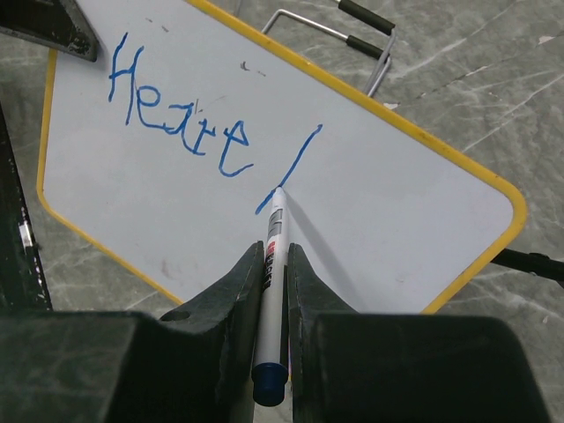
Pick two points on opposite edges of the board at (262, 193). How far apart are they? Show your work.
Physical size ≈ 30.3 cm
Opposite edges: (50, 65), (444, 302)
Apparent size = √((444 - 50)² + (302 - 65)²) = 460 px
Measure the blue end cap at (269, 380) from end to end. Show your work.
Physical size ≈ 1.0 cm
Opposite edges: (269, 363), (269, 406)
Apparent size = 406 - 363 = 43 px
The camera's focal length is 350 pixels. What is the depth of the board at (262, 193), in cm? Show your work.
Depth = focal length · physical size / apparent size = 350 · 30.3 / 460 = 23.1 cm
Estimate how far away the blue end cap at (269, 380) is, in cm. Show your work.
Depth = focal length · physical size / apparent size = 350 · 1.0 / 43 = 8.1 cm
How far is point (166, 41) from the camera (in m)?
0.204
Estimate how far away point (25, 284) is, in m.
0.366
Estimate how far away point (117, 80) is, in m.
0.225
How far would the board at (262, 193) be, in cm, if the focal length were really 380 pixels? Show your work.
Depth = focal length · physical size / apparent size = 380 · 30.3 / 460 = 25.0 cm
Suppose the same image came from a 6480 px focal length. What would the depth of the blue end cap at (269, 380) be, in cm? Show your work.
Depth = focal length · physical size / apparent size = 6480 · 1.0 / 43 = 150.7 cm
